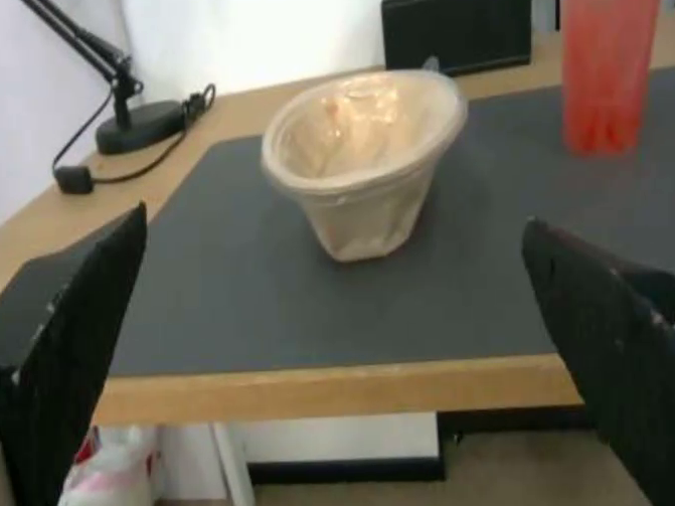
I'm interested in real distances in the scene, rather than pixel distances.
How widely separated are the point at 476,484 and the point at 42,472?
118.7 centimetres

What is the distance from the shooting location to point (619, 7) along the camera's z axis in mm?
370

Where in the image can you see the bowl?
[361, 160]

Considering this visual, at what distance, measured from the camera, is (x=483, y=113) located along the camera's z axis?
0.544 m

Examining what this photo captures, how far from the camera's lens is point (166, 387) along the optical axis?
296 millimetres

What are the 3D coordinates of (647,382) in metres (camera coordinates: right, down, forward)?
(0.053, 0.017, 0.089)

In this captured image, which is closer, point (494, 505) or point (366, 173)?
point (366, 173)

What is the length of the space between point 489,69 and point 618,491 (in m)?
0.797

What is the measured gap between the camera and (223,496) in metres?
1.225

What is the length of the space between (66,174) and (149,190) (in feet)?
0.413

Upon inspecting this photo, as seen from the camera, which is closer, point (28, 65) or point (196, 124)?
point (196, 124)

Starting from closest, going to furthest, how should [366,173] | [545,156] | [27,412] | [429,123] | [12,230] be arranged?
[27,412], [366,173], [429,123], [545,156], [12,230]

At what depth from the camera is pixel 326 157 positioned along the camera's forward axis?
1.391 feet

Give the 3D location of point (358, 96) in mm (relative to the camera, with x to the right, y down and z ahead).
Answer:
(18, -108, 449)

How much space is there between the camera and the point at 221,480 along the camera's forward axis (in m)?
1.215

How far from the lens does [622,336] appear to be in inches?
3.73

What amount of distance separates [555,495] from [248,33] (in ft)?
3.148

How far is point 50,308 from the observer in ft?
0.267
